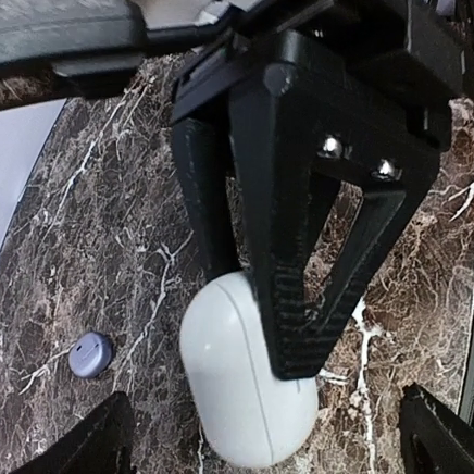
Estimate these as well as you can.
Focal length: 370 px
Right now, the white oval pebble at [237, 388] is one centimetre from the gripper tips.
